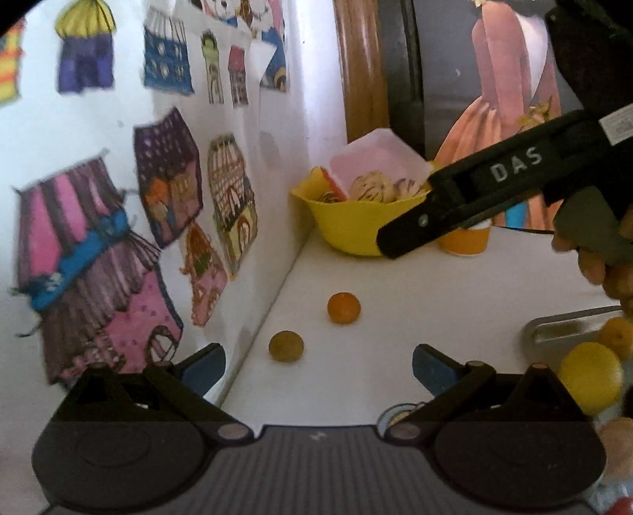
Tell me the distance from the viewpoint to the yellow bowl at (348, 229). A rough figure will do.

14 in.

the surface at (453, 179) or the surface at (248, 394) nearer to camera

The surface at (453, 179).

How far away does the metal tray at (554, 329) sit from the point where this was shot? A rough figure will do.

9 in.

